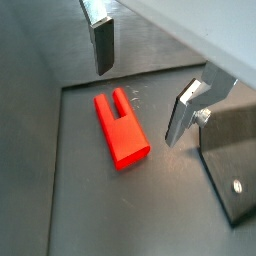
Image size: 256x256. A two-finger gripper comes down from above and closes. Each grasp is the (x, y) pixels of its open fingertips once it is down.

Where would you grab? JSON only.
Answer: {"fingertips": [[97, 138], [140, 118]]}

